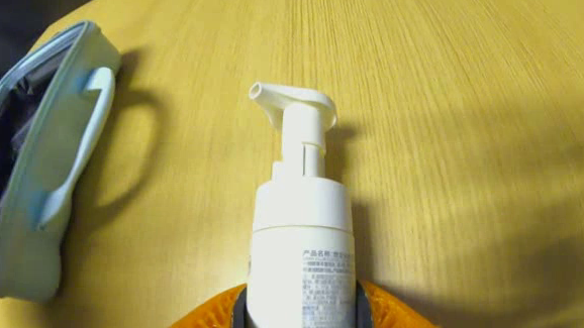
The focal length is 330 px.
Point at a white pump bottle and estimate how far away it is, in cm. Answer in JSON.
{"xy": [301, 271], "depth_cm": 11.6}
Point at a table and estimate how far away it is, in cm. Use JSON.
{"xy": [513, 89], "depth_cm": 18.9}
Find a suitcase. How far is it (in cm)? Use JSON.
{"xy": [42, 191], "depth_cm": 20.2}
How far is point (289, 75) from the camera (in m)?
0.25
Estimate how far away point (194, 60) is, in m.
0.30
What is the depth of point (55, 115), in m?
0.22
